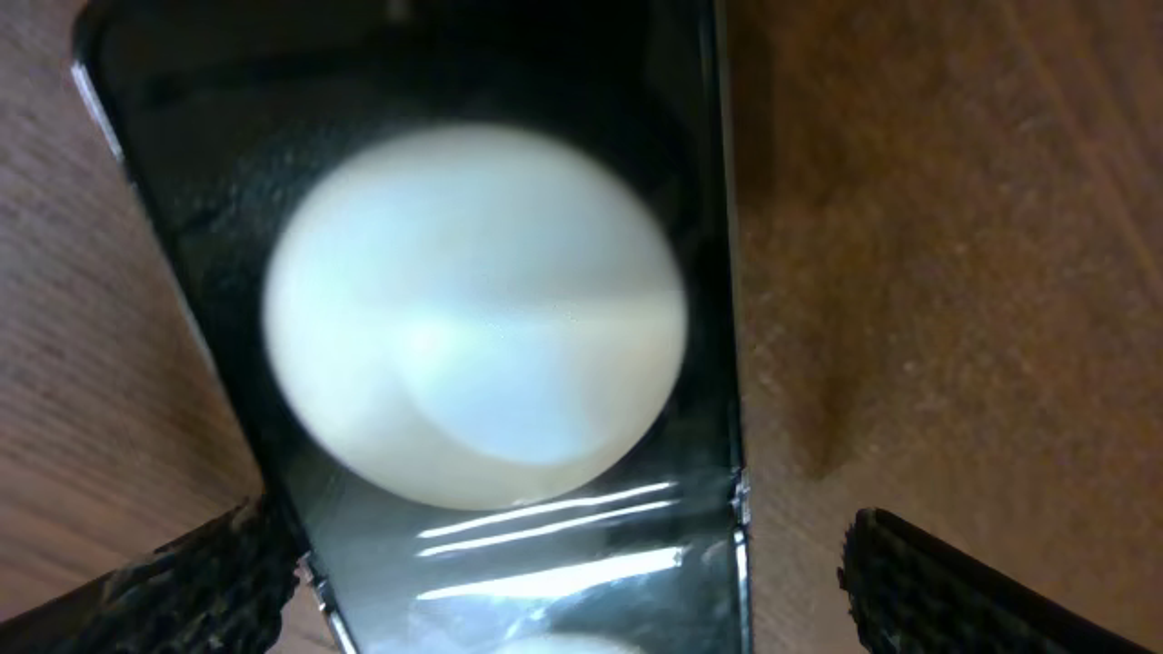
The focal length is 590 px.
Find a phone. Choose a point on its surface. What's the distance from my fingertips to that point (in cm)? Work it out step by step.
Where the fingertips would meet: at (575, 537), depth ≈ 9.5 cm
Phone: at (240, 91), depth ≈ 7.2 cm
Ahead = object depth - fingertip depth = 7.2 - 9.5 = -2.3 cm
Right of the fingertips ≈ -4.1 cm
Down from the fingertips ≈ -6.3 cm
Distance = sqrt(ahead^2 + right^2 + down^2) = sqrt((-2.3)^2 + (-4.1)^2 + (-6.3)^2) = 7.9 cm
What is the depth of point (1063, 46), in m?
0.085
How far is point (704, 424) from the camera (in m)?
0.094
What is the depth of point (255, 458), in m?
0.089
